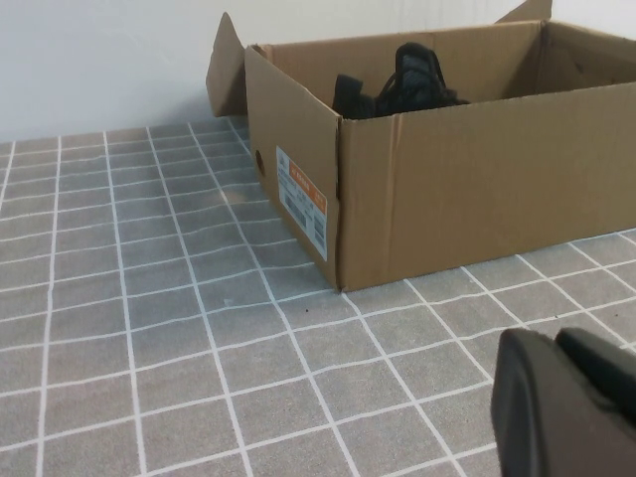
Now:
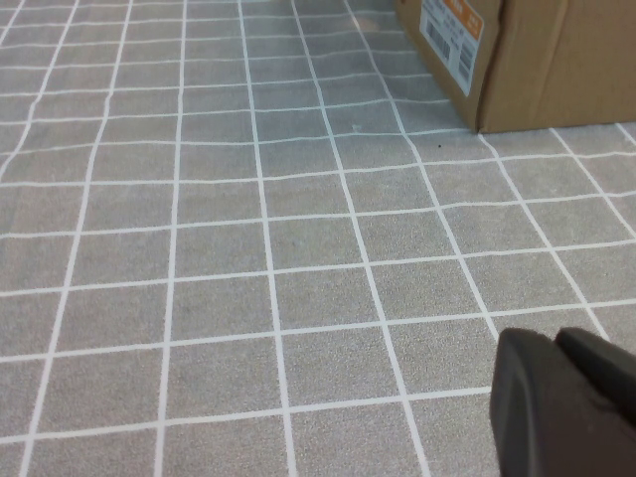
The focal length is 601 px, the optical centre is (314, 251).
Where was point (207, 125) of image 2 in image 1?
[77, 320]
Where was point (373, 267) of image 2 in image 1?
[249, 451]
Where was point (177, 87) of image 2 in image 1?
[47, 283]
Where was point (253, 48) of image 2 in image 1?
[125, 232]
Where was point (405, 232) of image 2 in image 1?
[280, 405]
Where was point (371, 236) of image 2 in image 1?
[246, 415]
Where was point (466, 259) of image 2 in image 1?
[339, 426]
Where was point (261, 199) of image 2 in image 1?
[134, 393]
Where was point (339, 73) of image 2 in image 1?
[210, 247]
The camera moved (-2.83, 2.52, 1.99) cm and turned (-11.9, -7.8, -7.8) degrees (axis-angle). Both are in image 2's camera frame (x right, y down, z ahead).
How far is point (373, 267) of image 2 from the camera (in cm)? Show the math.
Match in image 1: (249, 451)
Lens distortion: small
Corrected for the turn = (249, 451) rotated by (11.9, 7.8, 7.8) degrees = (315, 314)
Shift in x = 315 − 373 = -58 px
Pixels from centre = 315 − 314 = 1 px
Depth = (focal length × move right − pixels from centre × move ahead) ÷ shift = (601 × (-2.83) − 1 × 1.99) ÷ (-58) = (-1700.83 − 1.99) ÷ (-58) = -1702.82 ÷ (-58) = 29.4 cm
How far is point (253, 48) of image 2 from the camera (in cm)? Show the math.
Match in image 1: (125, 232)
Lens distortion: small
Corrected for the turn = (125, 232) rotated by (11.9, 7.8, 7.8) degrees = (220, 87)
Shift in y = 87 − 48 = 39 px
Pixels from centre = 87 − 251 = -164 px
Depth = (focal length × move down − pixels from centre × move ahead) ÷ shift = (601 × 2.52 − (-164) × 1.99) ÷ 39 = (1514.52 − (-326.36)) ÷ 39 = 1840.88 ÷ 39 = 47.2 cm
